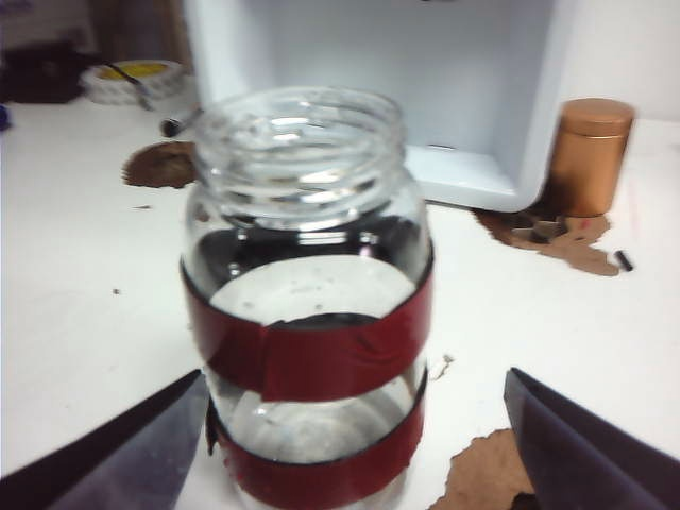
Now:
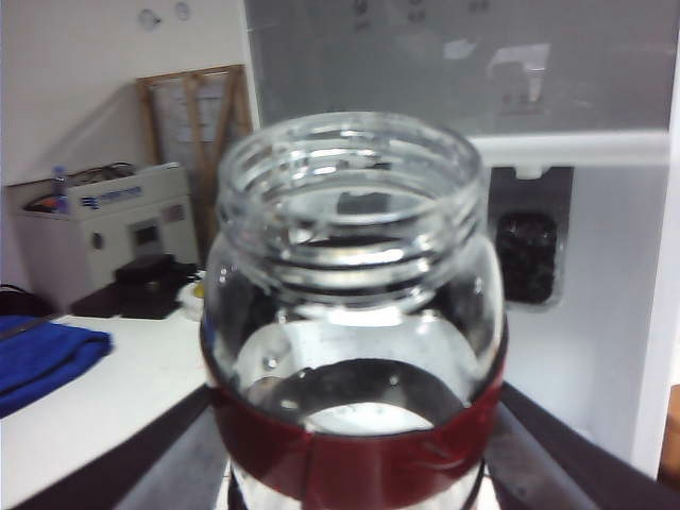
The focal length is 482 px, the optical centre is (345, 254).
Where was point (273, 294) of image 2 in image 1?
moved
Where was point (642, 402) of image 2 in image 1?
[557, 87]
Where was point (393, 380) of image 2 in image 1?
moved
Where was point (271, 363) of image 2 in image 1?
moved
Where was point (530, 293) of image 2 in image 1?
out of view
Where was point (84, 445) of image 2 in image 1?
out of view
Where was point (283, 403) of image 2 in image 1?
moved
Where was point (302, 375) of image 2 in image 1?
moved
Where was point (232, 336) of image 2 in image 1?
moved
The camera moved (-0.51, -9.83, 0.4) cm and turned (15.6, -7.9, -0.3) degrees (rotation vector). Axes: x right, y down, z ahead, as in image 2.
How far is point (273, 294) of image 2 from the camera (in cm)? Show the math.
In image 1: it moved, so can't triangulate
Depth by eye ≈ 8.4 cm
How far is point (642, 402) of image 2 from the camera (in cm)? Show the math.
In image 1: (557, 87)
Lens distortion: small
With the camera's turn undone = (557, 87) rotated by (-15.6, 7.9, 0.3) degrees = (628, 219)
Parallax in y = 219 - 402 = -183 px
Pixels from centre = 219 - 254 = -35 px
Depth = (focal length * move down - pixels from centre * move ahead) / parallax = (482 * (-9.83) - (-35) * 0.4) / (-183) = (-4738.06 - (-14)) / (-183) = -4724.06 / (-183) = 25.8 cm
